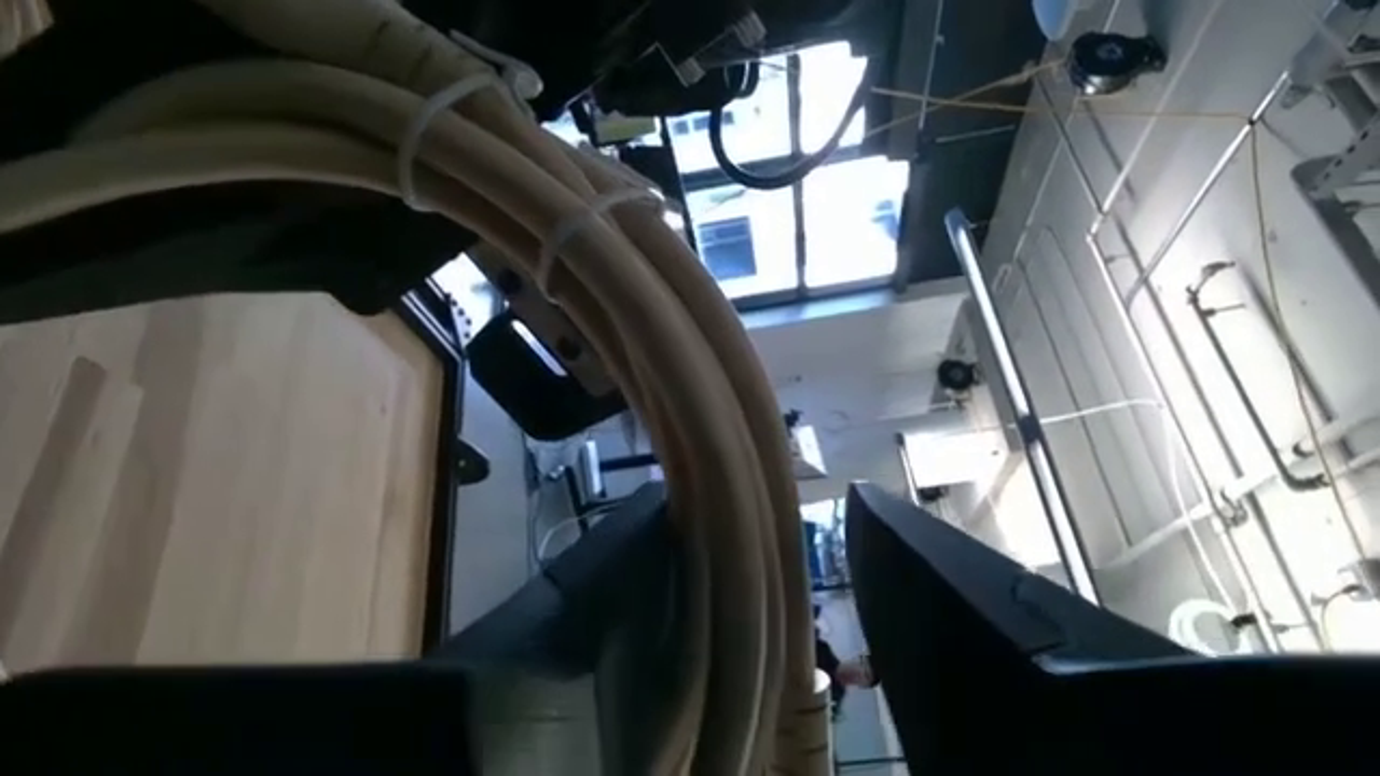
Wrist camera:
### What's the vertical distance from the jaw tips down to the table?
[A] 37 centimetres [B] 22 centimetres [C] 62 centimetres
[A]

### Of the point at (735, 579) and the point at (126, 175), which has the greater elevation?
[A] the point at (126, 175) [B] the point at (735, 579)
[B]

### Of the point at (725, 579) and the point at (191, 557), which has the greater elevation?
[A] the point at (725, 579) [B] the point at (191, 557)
[A]

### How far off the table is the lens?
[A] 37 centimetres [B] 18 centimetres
[A]

